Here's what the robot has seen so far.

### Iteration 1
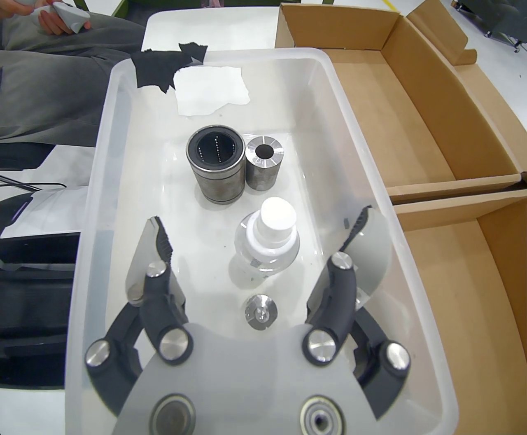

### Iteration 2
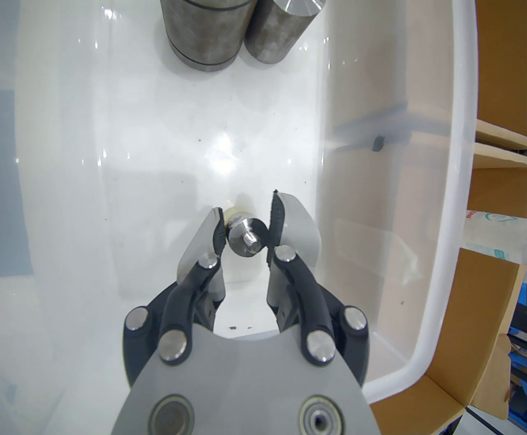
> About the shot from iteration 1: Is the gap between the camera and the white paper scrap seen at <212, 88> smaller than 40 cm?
yes
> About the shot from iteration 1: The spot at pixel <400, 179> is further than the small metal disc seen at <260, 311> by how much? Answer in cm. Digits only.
6.5

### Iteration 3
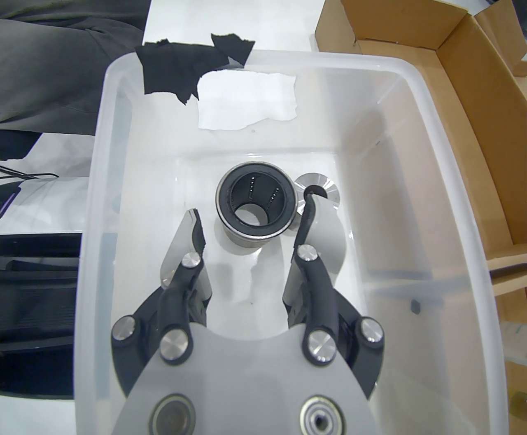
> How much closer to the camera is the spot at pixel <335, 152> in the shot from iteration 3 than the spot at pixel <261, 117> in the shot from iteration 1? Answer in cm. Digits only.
3.3

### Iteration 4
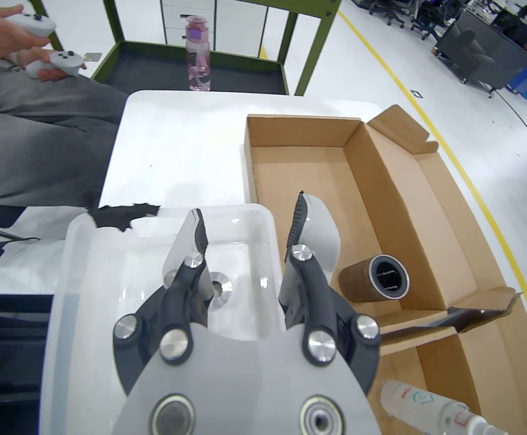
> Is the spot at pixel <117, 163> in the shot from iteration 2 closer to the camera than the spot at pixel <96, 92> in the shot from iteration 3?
yes
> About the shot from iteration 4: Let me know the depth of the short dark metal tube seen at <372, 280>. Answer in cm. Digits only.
21.6
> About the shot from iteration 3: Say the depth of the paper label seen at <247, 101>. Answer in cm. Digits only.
14.3
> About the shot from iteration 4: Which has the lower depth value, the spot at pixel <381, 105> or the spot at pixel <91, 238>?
spot at pixel <91, 238>
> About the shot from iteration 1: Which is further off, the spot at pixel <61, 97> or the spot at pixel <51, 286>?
spot at pixel <51, 286>
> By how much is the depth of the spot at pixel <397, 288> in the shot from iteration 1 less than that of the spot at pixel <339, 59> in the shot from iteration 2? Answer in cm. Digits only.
3.0
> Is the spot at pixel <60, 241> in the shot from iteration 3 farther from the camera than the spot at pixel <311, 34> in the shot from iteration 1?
yes
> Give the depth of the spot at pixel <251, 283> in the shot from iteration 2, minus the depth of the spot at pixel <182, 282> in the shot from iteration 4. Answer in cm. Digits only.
9.8
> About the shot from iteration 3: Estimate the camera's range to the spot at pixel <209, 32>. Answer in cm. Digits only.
24.9
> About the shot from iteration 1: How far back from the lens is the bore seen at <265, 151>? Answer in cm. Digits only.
19.9
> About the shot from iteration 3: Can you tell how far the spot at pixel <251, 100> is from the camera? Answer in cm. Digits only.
14.2
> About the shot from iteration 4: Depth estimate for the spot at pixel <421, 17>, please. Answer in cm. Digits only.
287.9
